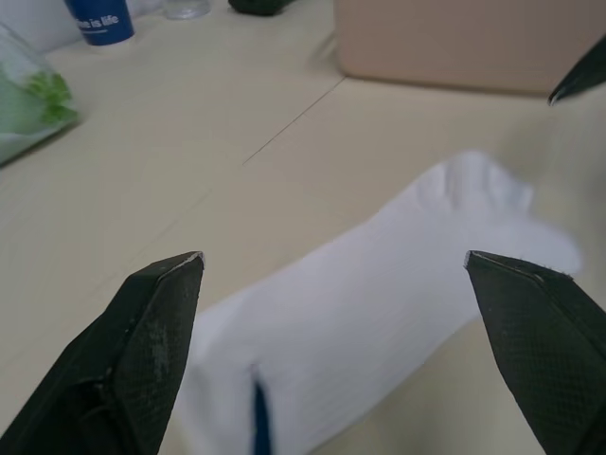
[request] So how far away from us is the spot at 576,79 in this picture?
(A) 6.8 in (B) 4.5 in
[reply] A
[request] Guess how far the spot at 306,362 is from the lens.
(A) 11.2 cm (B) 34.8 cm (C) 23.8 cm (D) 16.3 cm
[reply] D
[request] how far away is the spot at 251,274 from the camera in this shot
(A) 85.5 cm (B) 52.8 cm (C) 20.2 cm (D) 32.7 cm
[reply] C
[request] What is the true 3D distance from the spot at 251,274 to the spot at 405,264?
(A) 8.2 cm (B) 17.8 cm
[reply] A
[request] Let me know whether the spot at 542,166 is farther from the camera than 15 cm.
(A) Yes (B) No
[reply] A
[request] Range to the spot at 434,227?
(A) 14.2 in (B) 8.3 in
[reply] B
